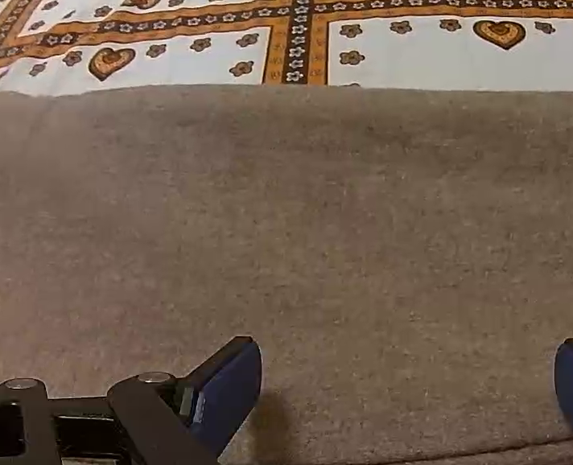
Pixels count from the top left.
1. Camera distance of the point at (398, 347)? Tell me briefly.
Seen from the camera, the point at (398, 347) lies at a depth of 0.177 m.
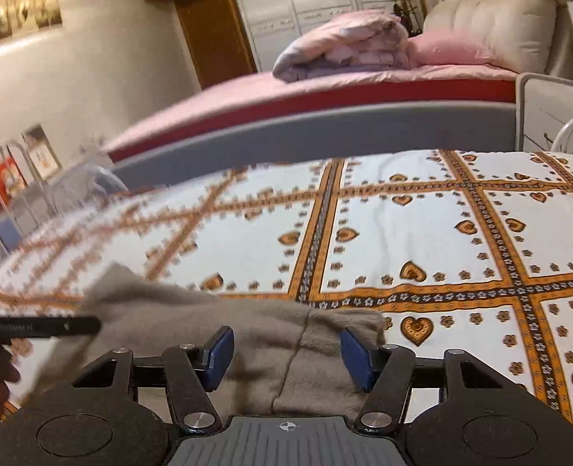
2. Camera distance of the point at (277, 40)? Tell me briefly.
Seen from the camera, the point at (277, 40) lies at a depth of 3.181 m.
